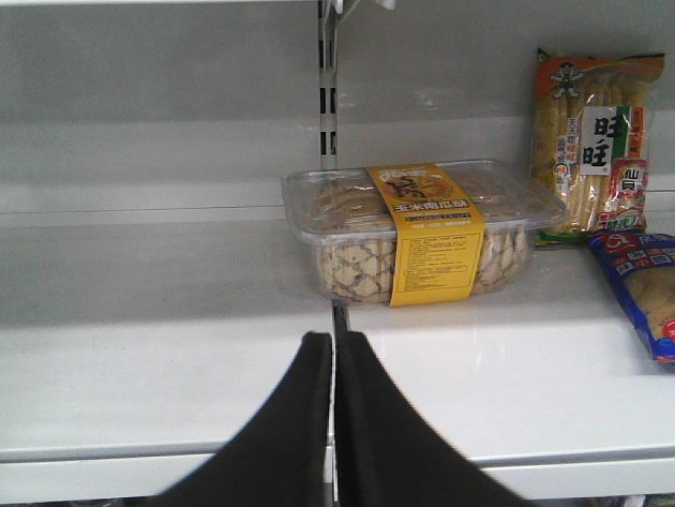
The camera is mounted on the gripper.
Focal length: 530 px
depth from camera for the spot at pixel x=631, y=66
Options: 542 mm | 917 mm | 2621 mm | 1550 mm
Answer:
542 mm
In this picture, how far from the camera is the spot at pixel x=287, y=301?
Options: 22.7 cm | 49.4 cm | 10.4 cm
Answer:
49.4 cm
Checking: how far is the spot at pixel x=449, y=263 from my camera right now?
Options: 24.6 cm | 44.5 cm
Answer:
44.5 cm
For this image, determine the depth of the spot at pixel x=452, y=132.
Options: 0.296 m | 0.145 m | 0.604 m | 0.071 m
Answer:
0.604 m
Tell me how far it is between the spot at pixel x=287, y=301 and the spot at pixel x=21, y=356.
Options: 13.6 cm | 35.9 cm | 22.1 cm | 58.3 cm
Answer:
22.1 cm
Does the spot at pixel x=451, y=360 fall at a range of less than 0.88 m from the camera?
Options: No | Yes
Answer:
Yes
